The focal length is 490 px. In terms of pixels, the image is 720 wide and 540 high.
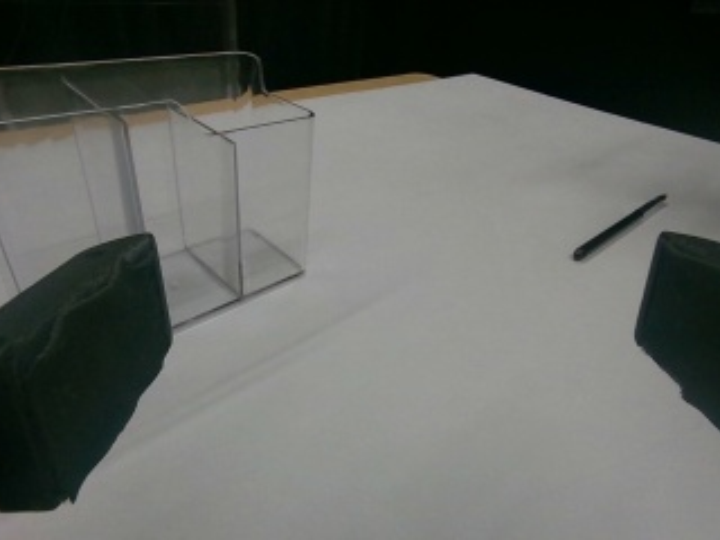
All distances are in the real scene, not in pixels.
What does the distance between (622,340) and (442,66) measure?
1.274m

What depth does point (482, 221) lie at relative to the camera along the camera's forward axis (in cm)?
33.9

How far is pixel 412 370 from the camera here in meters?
0.212

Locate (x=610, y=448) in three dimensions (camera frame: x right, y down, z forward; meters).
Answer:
(0.097, 0.069, 0.186)

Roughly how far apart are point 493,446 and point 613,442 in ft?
0.162

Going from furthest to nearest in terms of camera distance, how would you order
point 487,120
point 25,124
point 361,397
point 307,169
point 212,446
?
1. point 487,120
2. point 307,169
3. point 361,397
4. point 212,446
5. point 25,124

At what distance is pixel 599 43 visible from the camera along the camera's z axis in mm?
939

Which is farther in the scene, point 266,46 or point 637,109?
point 266,46

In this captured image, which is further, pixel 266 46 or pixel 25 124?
pixel 266 46

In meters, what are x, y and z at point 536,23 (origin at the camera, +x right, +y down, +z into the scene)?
(0.387, -0.539, 1.055)

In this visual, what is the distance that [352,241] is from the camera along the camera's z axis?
11.76 inches

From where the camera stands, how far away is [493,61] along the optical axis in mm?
1183

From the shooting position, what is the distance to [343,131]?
0.464m

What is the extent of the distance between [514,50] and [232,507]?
1.199 metres

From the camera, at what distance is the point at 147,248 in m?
0.079

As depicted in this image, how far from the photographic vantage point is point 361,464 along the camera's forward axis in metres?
0.171

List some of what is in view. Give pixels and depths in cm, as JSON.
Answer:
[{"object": "box", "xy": [133, 178], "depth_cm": 17.5}, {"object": "pen", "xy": [619, 226], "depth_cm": 33.9}]
